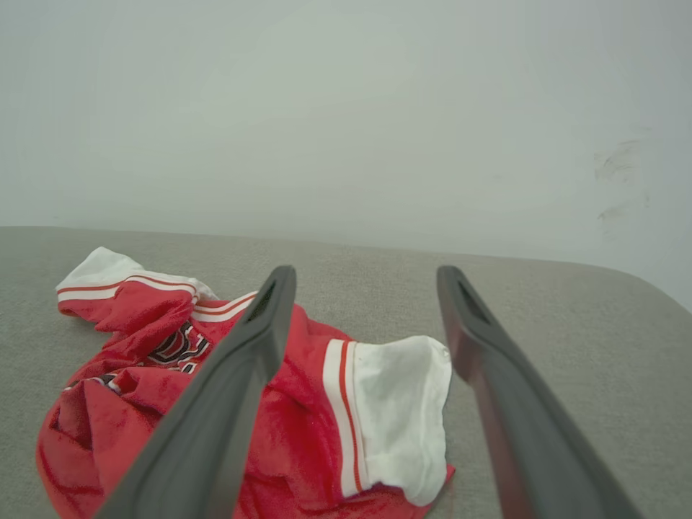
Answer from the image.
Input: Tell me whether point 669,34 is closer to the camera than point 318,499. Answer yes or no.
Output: No.
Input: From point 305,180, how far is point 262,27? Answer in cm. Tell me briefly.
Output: Approximately 25.2 centimetres.
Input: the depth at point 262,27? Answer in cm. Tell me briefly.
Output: About 55.3 centimetres.
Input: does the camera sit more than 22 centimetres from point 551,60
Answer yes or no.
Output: Yes.
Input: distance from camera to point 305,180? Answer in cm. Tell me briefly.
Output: Roughly 65.2 centimetres from the viewpoint.
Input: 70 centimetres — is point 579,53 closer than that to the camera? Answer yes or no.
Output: Yes.
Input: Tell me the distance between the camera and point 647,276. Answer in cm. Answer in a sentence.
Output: The camera is 63.4 centimetres from point 647,276.
